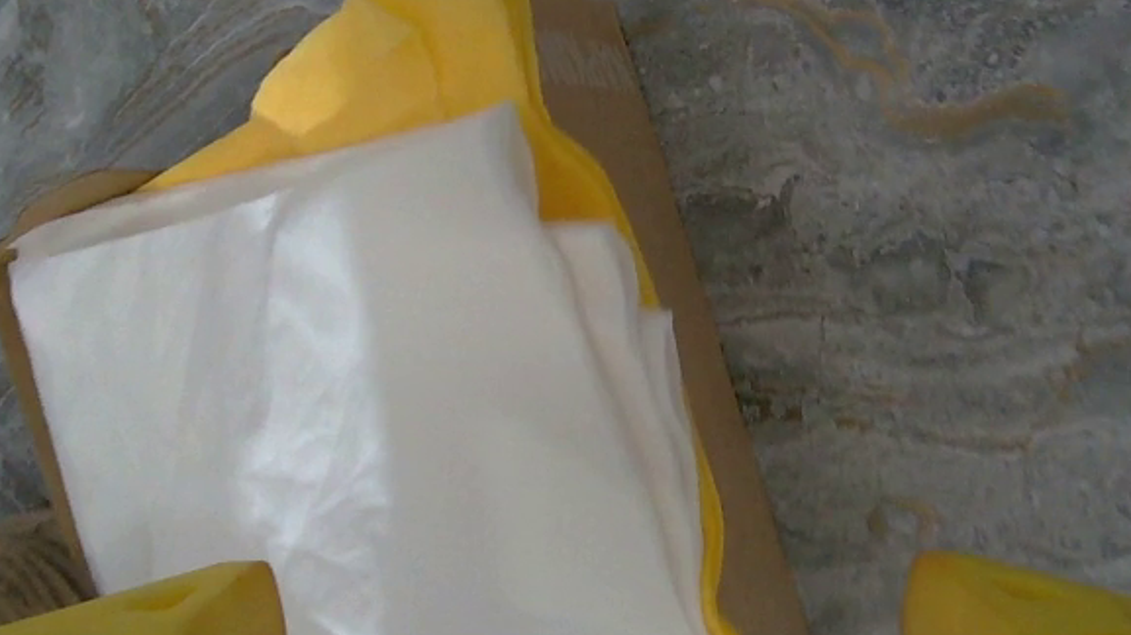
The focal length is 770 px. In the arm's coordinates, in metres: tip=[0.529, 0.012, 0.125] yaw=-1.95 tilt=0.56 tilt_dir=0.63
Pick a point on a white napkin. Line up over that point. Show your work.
White napkin: at (318, 367)
Going straight down, the gripper lands at: (692, 493)
Offset right in the image ≈ -0.096 m
Offset up in the image ≈ 0.009 m
Image right, in the arm's axes = (cos(yaw), sin(yaw)) = (cos(-1.95), sin(-1.95)) = (-0.370, -0.929)
Image up, in the arm's axes = (-sin(yaw), cos(yaw)) = (0.929, -0.370)
Move = offset right × image right + offset up × image up = -0.096 × (-0.370, -0.929) + 0.009 × (0.929, -0.370) = (0.044, 0.086) m
Target = tip + move = (0.529, 0.012) + (0.044, 0.086) = (0.573, 0.098) m
Distance to move = √(0.044² + 0.086²) = 0.097 m
Lined up before moving (within 0.02 m)? 0.097 ≥ 0.02, so no
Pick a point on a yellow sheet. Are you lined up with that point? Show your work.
Yellow sheet: at (428, 44)
Going straight down, the gripper lands at: (692, 493)
Offset right in the image ≈ -0.038 m
Offset up in the image ≈ 0.072 m
Image right, in the arm's axes = (cos(yaw), sin(yaw)) = (cos(-1.95), sin(-1.95)) = (-0.370, -0.929)
Image up, in the arm's axes = (-sin(yaw), cos(yaw)) = (0.929, -0.370)
Move = offset right × image right + offset up × image up = -0.038 × (-0.370, -0.929) + 0.072 × (0.929, -0.370) = (0.081, 0.009) m
Target = tip + move = (0.529, 0.012) + (0.081, 0.009) = (0.610, 0.021) m
Distance to move = √(0.081² + 0.009²) = 0.081 m
Lined up (within 0.02 m)? 0.081 ≥ 0.02, so no
